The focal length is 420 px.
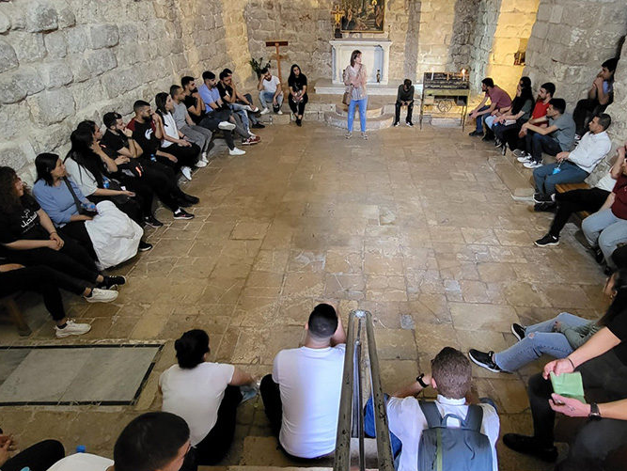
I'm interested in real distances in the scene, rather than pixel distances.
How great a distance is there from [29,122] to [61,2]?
134 cm

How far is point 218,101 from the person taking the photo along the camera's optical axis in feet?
23.8

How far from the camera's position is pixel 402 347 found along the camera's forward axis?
2.99 metres

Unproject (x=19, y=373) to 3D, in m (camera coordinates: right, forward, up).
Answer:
(-1.91, 2.92, -0.91)

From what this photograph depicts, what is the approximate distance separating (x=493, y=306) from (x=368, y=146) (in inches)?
172

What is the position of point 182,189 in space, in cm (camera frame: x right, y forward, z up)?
(-170, 577, 60)

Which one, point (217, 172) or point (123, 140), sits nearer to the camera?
point (123, 140)

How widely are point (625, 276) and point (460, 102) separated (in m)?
6.43

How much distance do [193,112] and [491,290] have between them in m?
5.30

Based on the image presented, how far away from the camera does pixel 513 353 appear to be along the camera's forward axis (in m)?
2.59

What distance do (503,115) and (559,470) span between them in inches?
241

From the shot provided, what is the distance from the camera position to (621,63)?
443 cm

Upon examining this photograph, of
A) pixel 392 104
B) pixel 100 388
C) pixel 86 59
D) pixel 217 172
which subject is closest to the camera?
pixel 100 388

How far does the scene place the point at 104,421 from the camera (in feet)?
8.38

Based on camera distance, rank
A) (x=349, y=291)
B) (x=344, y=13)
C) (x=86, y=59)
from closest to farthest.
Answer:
(x=349, y=291)
(x=86, y=59)
(x=344, y=13)

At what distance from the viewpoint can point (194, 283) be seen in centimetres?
383

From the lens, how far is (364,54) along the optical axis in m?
9.01

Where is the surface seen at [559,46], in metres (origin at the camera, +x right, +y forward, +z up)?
(3.81, 6.13, 2.91)

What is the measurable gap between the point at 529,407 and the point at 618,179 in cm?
264

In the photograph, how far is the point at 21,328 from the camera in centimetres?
330

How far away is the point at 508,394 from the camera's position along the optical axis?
2.56 metres

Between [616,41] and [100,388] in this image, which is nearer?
[100,388]

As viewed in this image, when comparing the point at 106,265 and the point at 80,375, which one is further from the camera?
the point at 106,265
